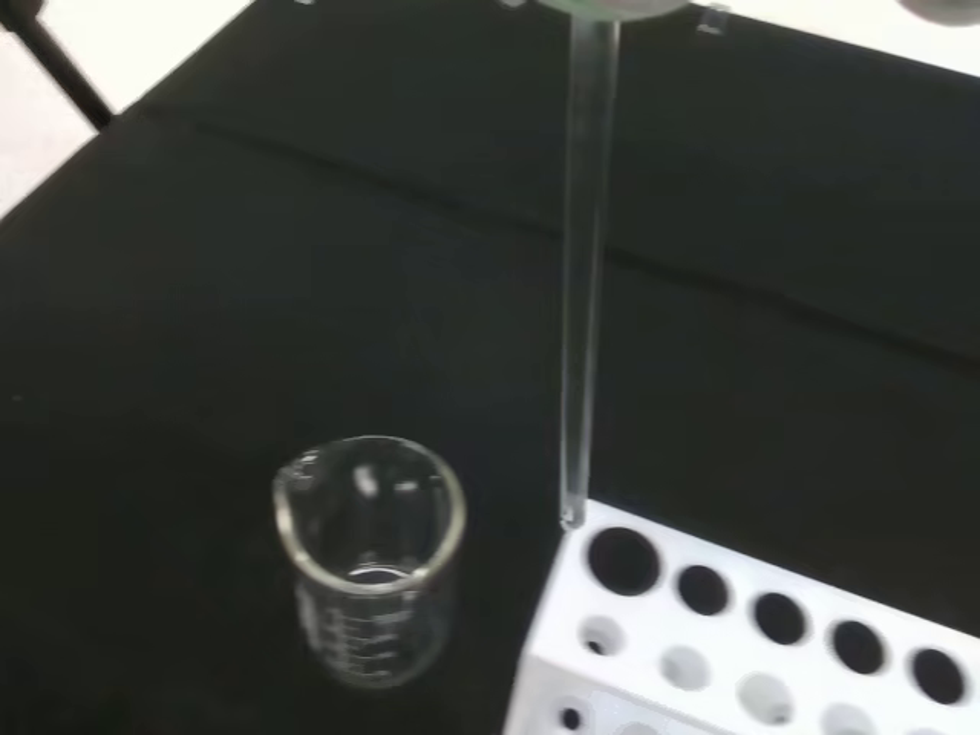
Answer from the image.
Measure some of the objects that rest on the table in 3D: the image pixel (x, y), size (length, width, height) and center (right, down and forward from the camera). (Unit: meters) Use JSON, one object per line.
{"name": "glass beaker", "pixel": [371, 529], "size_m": [0.070, 0.067, 0.099], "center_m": [-0.049, 0.085, 0.390]}

